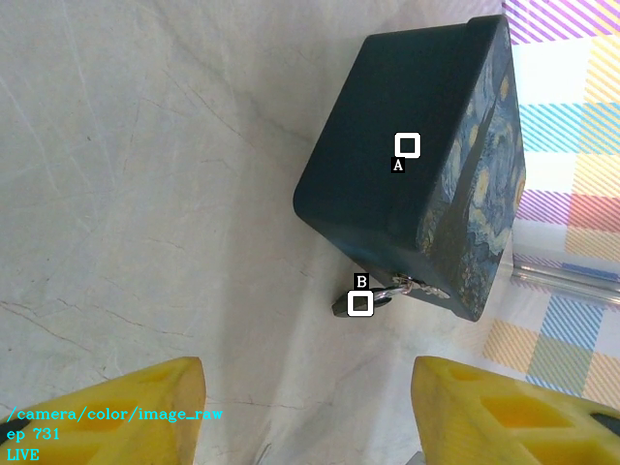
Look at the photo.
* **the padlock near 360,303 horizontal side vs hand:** Right.
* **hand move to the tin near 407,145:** 4.8 cm to the right; 3.1 cm up; 11.0 cm forward.
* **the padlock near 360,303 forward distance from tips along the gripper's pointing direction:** 13.1 cm.
